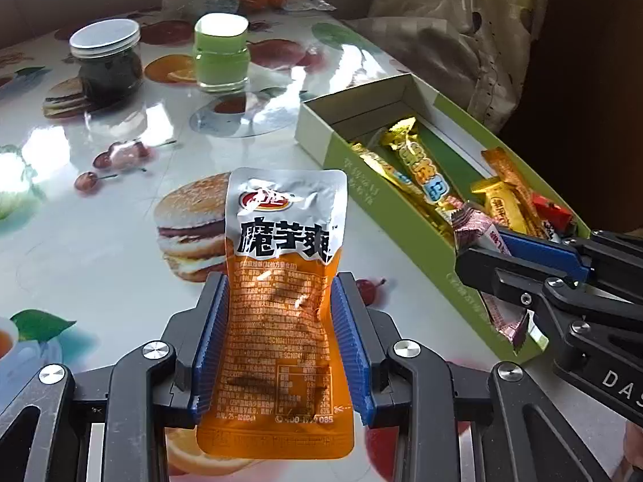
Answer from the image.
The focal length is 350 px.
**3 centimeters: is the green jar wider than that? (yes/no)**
Yes

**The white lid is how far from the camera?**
~27.5 centimeters

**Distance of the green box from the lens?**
~22.8 centimeters

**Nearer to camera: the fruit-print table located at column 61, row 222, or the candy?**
The candy

